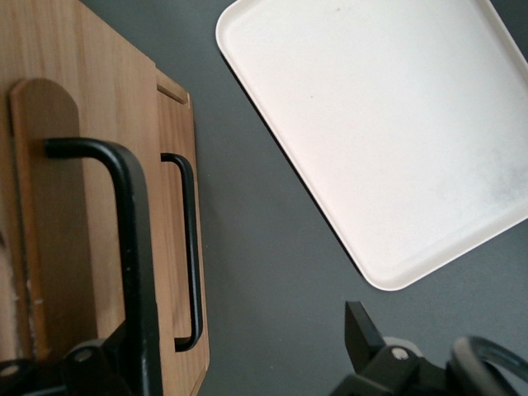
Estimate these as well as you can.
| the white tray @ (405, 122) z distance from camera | 36.1 centimeters |
